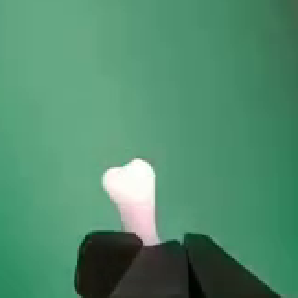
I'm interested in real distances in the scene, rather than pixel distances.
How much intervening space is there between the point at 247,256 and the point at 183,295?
16.1 centimetres

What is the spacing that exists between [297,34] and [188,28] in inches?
1.90

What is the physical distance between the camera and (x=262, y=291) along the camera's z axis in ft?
0.26

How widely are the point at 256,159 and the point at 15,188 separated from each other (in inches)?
3.76

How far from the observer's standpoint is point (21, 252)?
0.688 feet

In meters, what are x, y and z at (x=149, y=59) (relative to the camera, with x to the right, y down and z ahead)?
(0.000, -0.035, 0.234)

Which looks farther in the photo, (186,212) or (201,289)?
(186,212)

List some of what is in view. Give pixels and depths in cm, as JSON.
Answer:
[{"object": "white bone", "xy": [131, 197], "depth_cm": 10.7}]

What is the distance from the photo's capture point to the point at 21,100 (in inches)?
8.57

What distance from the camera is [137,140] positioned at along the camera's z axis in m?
0.23

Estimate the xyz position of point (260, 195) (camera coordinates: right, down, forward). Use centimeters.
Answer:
(4.4, 1.9, 23.9)

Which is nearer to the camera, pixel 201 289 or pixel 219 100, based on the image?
pixel 201 289

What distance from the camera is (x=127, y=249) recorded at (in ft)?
0.34

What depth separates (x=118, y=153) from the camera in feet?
0.74

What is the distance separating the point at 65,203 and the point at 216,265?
0.435 ft

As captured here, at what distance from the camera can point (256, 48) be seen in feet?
0.81

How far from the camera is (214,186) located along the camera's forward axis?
234mm
